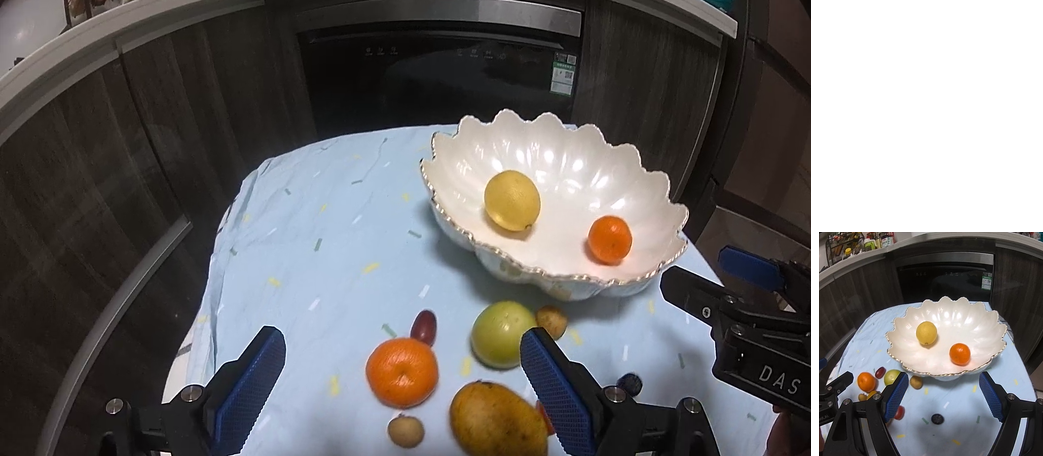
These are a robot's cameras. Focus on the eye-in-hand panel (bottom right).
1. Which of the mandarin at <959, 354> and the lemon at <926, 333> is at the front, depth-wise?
mandarin
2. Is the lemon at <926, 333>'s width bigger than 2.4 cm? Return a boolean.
true
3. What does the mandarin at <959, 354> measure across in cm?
4.4
